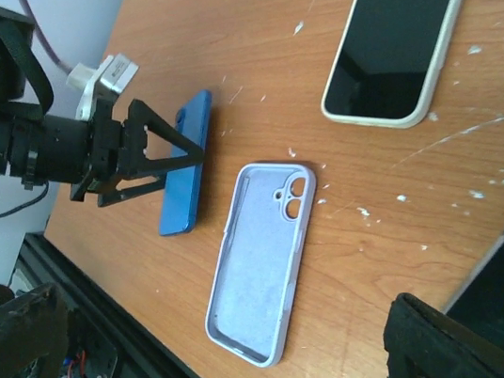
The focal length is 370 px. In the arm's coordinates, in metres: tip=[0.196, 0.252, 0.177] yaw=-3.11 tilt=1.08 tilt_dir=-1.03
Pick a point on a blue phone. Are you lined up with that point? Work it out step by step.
Blue phone: at (181, 186)
Spot straight below the gripper: (428, 316)
Offset right in the image ~ -0.187 m
Offset up in the image ~ 0.121 m
Image right, in the arm's axes = (cos(yaw), sin(yaw)) = (cos(-3.11), sin(-3.11)) = (-1.000, -0.032)
Image up, in the arm's axes = (-sin(yaw), cos(yaw)) = (0.032, -1.000)
Move = offset right * image right + offset up * image up = -0.187 * (-1.000, -0.032) + 0.121 * (0.032, -1.000) = (0.191, -0.115) m
New position = tip + move = (0.196, 0.252) + (0.191, -0.115) = (0.387, 0.137) m
Distance to move = sqrt(0.191**2 + (-0.115)**2) = 0.223 m
Lined up (within 0.02 m)? 0.223 >= 0.02, so no
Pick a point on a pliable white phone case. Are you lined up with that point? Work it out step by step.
Pliable white phone case: at (441, 48)
Spot straight below the gripper: (428, 316)
Offset right in the image ~ 0.043 m
Offset up in the image ~ 0.156 m
Image right, in the arm's axes = (cos(yaw), sin(yaw)) = (cos(-3.11), sin(-3.11)) = (-1.000, -0.032)
Image up, in the arm's axes = (-sin(yaw), cos(yaw)) = (0.032, -1.000)
Move = offset right * image right + offset up * image up = 0.043 * (-1.000, -0.032) + 0.156 * (0.032, -1.000) = (-0.038, -0.157) m
New position = tip + move = (0.196, 0.252) + (-0.038, -0.157) = (0.158, 0.095) m
Distance to move = sqrt((-0.038)**2 + (-0.157)**2) = 0.162 m
Lined up (within 0.02 m)? 0.162 >= 0.02, so no
